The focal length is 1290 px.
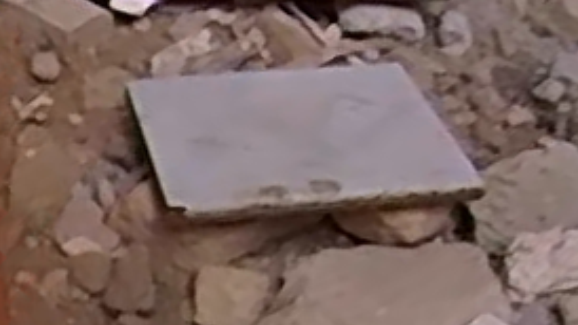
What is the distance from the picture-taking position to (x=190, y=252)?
0.468 meters

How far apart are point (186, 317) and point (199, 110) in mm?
80

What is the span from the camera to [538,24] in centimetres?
63.0

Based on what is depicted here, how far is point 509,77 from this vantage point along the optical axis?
1.979 ft

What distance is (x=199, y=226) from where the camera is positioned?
1.514ft

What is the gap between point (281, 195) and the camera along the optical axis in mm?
455

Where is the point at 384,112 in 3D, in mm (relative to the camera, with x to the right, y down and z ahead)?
(37, -19, 511)

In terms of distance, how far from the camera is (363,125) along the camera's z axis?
50.0 cm

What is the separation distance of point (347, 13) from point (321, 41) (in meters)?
0.017

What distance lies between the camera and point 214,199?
17.55 inches

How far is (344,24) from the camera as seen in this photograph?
1.973ft

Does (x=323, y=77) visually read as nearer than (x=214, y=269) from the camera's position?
No

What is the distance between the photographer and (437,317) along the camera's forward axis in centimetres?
44.5

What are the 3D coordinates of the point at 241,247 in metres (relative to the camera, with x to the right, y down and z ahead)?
(-0.017, 0.031, 0.474)

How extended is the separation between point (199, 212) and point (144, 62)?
0.140 m

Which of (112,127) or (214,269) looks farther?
(112,127)

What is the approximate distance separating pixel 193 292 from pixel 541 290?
124 mm

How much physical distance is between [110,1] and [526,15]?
20.0 cm

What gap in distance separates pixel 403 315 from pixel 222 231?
7.0cm

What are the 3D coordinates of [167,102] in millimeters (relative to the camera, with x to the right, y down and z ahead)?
(-46, -23, 489)
